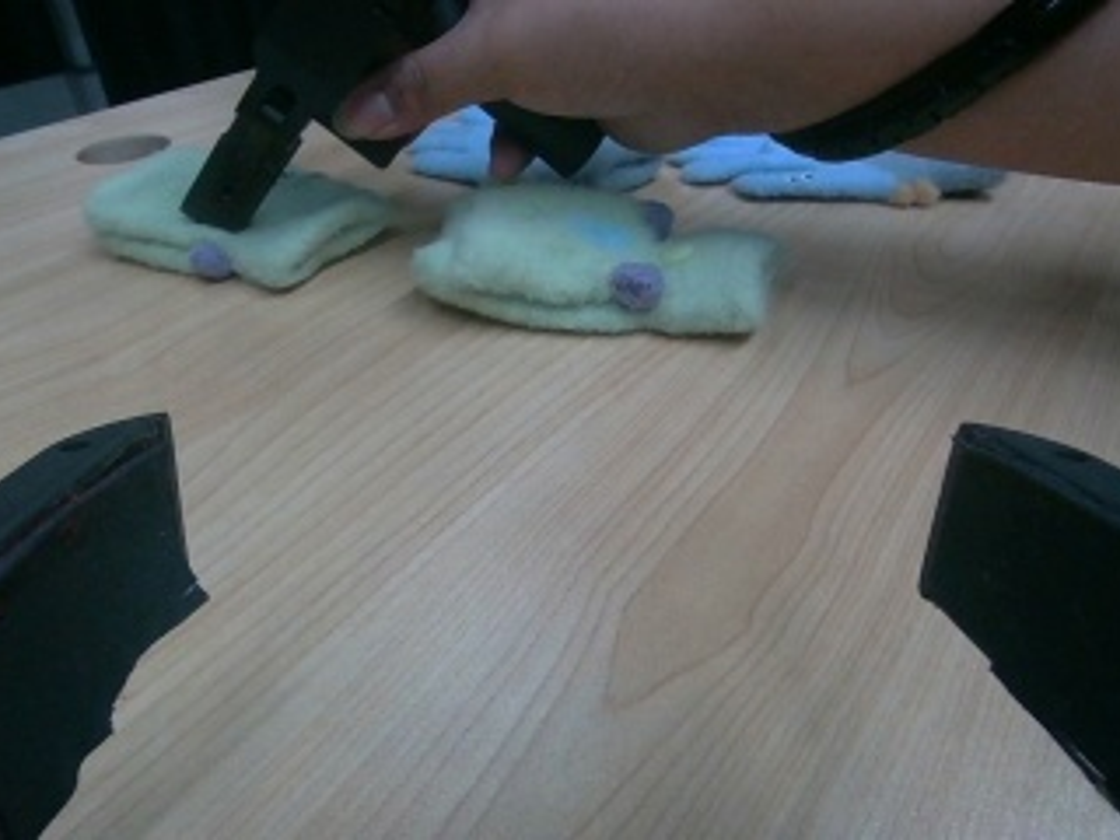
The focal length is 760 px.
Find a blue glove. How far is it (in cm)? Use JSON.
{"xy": [747, 162], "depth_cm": 33.4}
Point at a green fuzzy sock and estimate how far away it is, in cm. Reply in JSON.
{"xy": [551, 257], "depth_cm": 23.8}
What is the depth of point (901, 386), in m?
0.215
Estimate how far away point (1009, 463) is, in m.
0.078
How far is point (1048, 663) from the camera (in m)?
0.074
